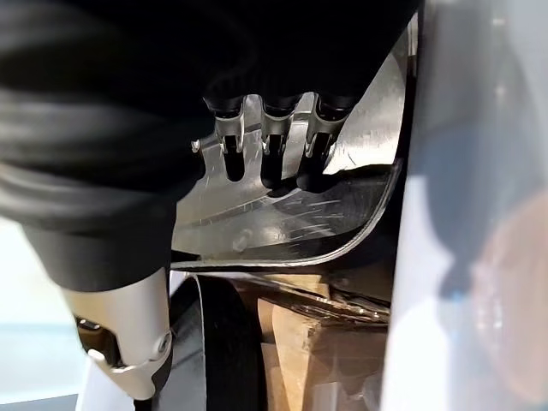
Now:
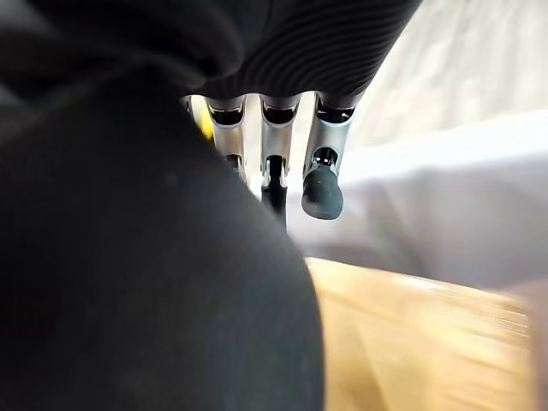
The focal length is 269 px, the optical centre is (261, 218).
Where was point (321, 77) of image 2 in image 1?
on the gripper
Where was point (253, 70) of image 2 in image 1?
on the gripper
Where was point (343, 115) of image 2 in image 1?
on the gripper
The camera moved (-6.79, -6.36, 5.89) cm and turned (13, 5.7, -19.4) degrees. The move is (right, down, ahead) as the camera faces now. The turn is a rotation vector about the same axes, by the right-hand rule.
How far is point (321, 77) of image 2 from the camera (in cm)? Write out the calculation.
In image 1: it moves with the camera, so can't triangulate
Depth ≈ 7.6 cm
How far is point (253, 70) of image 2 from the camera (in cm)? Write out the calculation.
In image 1: it moves with the camera, so can't triangulate
Depth ≈ 7.1 cm
